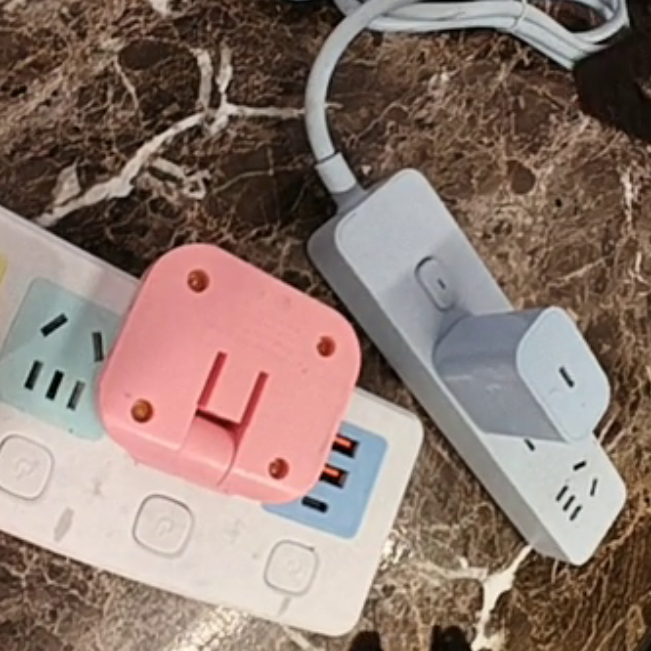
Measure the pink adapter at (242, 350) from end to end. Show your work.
Actual size ≈ 5.9 cm
Endpoints: (186, 480), (275, 277)
Apparent size = √((275 − 186)² + (480 − 277)²) = 222 px
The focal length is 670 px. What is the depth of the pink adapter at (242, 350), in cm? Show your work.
Depth = focal length × actual size / apparent size = 670 × 5.9 / 222 = 17.8 cm
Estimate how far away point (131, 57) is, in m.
0.20
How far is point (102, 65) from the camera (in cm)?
19.9
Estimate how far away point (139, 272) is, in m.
0.20
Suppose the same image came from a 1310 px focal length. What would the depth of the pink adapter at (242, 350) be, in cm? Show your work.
Depth = focal length × actual size / apparent size = 1310 × 5.9 / 222 = 34.8 cm
